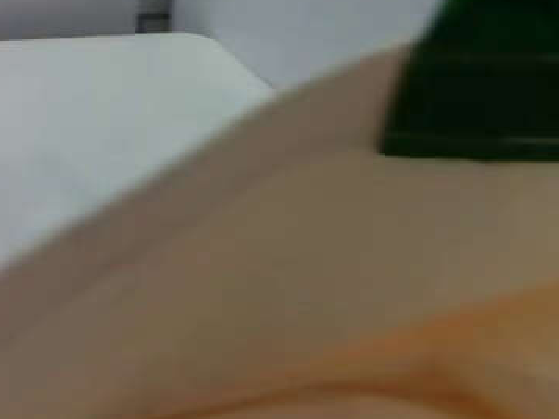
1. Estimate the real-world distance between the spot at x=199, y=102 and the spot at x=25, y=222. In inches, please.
8.1
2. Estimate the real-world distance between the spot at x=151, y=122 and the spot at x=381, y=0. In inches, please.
6.8
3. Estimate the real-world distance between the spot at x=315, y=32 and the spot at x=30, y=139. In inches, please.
8.2
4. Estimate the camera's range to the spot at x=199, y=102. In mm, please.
671
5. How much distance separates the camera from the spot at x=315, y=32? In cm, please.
65.1
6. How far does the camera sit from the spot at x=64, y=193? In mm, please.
534
